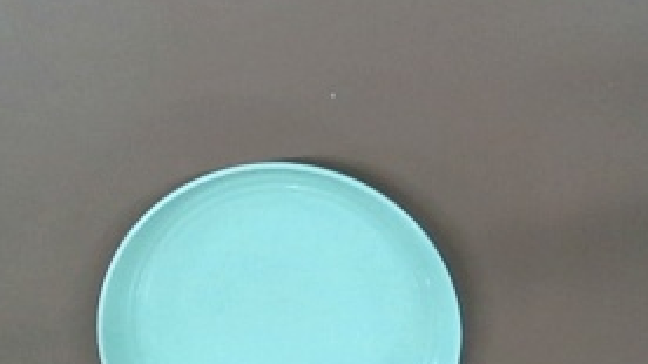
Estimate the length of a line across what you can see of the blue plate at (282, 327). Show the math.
True size ≈ 19.6 cm
Edges: (99, 329), (459, 329)
Size in pixels = 459 − 99 = 360 px
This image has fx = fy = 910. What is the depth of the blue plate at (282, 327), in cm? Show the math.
Distance from the camera = focal length × true size / size in pixels = 910 × 19.6 / 360 = 49.5 cm
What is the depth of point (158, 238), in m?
0.497
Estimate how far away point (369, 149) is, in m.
0.493
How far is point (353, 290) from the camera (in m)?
0.510
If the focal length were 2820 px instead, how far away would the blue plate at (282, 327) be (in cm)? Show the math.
Distance from the camera = focal length × true size / size in pixels = 2820 × 19.6 / 360 = 153.5 cm
